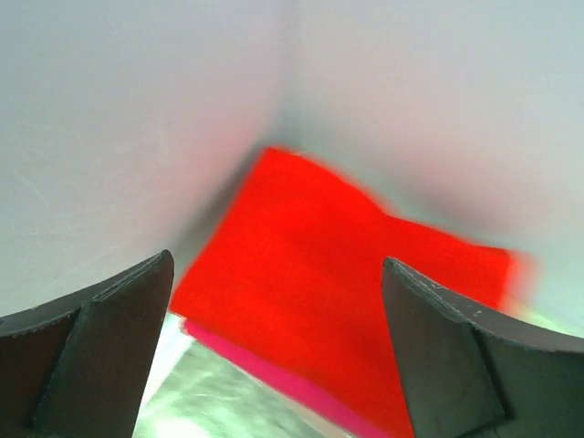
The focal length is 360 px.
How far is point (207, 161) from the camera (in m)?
0.312
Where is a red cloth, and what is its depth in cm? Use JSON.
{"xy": [285, 280], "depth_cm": 32.6}
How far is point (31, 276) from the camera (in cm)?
21.8
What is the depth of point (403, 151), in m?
0.337
